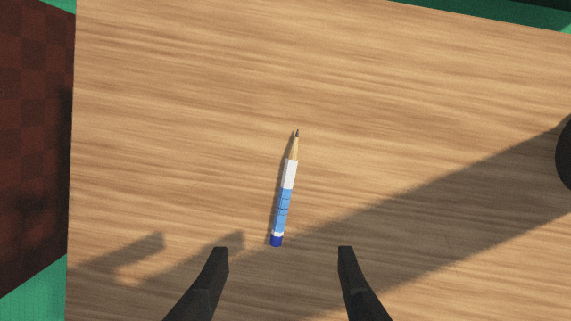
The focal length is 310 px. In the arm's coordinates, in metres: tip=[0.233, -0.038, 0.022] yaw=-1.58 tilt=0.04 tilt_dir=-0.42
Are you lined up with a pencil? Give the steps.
Pencil: pixel (285, 193)
Going straight down, the gripper lands at: (285, 205)
Error right in the image ≈ -0.001 m
Error up in the image ≈ 0.011 m
Image right, in the arm's axes = (cos(yaw), sin(yaw)) = (cos(-1.58), sin(-1.58)) = (-0.009, -1.000)
Image up, in the arm's axes = (-sin(yaw), cos(yaw)) = (1.000, -0.009)
Move = error right × image right + error up × image up = -0.001 × (-0.009, -1.000) + 0.011 × (1.000, -0.009) = (0.011, 0.001) m
Target = tip + move = (0.233, -0.038) + (0.011, 0.001) = (0.244, -0.037) m
Length of the move = √(0.011² + 0.001²) = 0.011 m
Lined up (within 0.02 m)? 0.011 < 0.02, so yes
